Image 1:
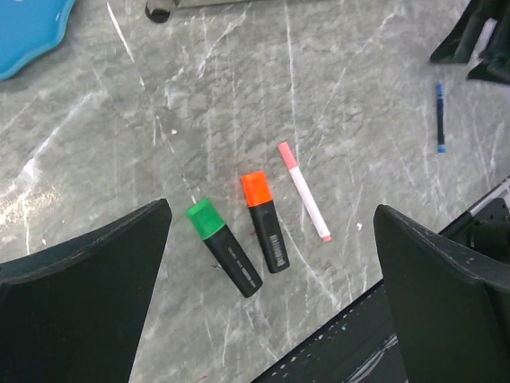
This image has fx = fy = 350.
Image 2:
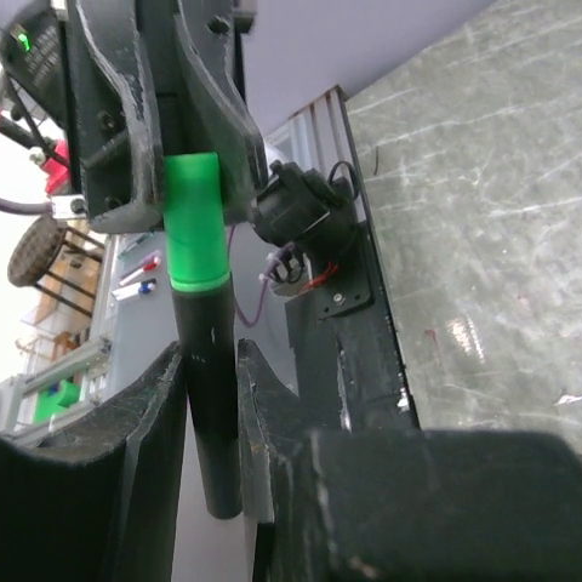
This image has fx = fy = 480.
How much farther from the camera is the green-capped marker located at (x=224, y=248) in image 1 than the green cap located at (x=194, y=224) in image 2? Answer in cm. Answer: 22.7 cm
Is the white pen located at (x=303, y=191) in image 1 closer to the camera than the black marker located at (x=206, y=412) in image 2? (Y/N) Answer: N
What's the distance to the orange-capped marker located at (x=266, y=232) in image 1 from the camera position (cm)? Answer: 35.9 cm
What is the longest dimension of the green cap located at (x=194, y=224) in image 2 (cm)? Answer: 3.2 cm
